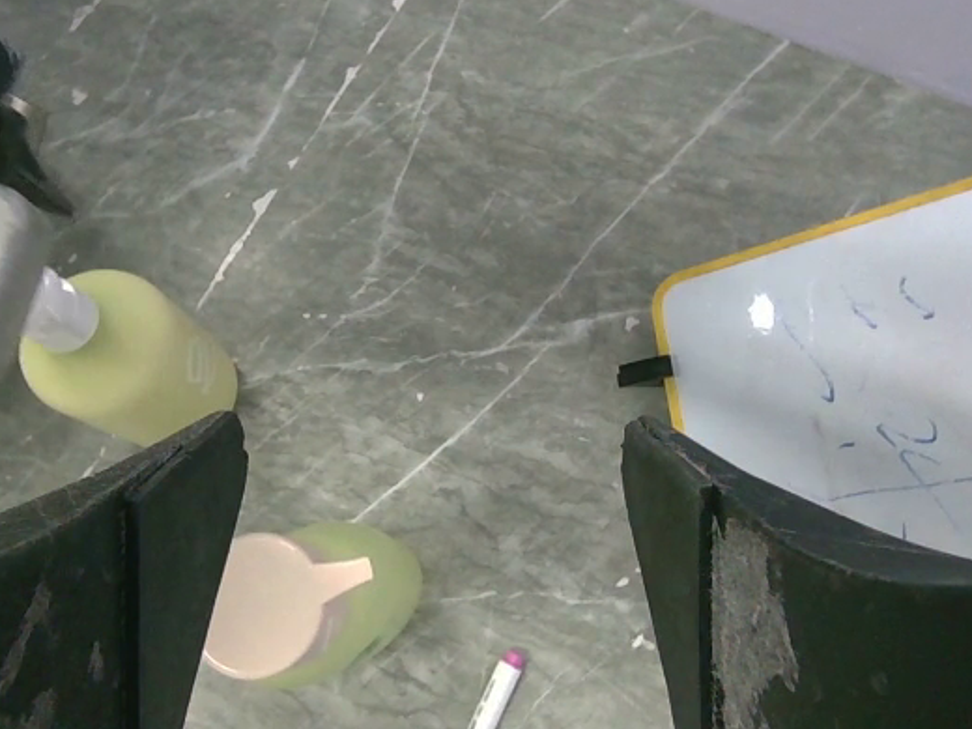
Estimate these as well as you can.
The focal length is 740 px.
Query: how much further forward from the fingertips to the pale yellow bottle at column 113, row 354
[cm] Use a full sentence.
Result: Looking down the gripper's axis, the fingertips are behind the pale yellow bottle at column 113, row 354 by 13.3 cm.
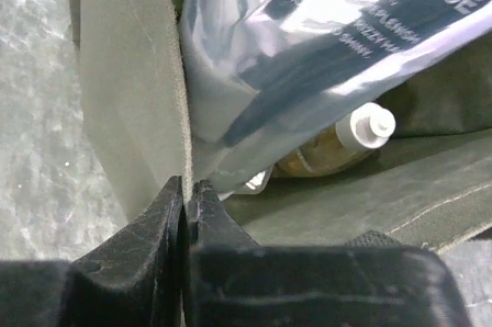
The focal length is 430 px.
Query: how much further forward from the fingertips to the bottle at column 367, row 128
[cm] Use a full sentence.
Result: Looking down the gripper's axis, the fingertips are behind the bottle at column 367, row 128 by 9.4 cm.
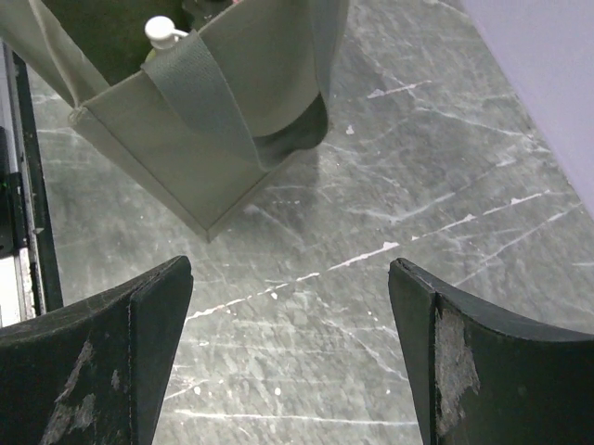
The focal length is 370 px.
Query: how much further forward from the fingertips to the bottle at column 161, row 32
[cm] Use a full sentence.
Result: Looking down the gripper's axis, the fingertips are behind the bottle at column 161, row 32 by 30.6 cm.
